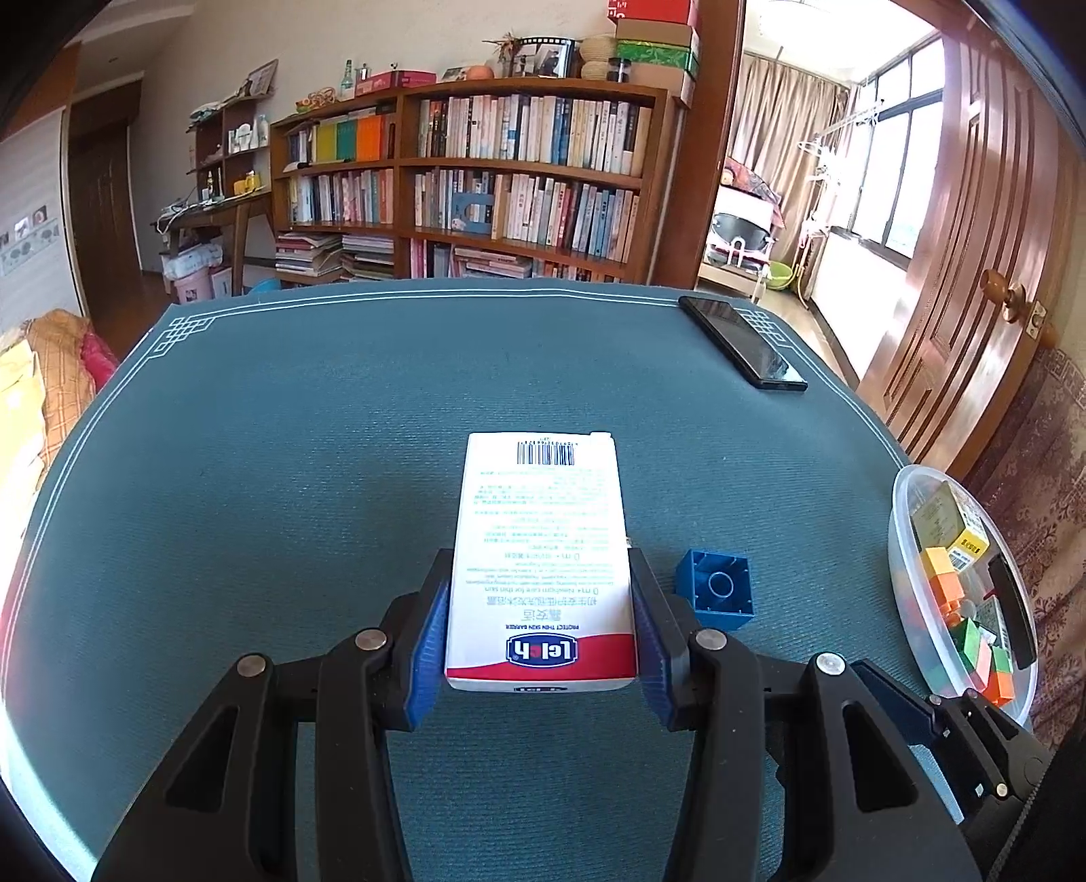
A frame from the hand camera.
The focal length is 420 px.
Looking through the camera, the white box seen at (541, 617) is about 4 inches away.
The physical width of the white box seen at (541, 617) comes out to 2 inches.
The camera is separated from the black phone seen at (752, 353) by 14 inches.
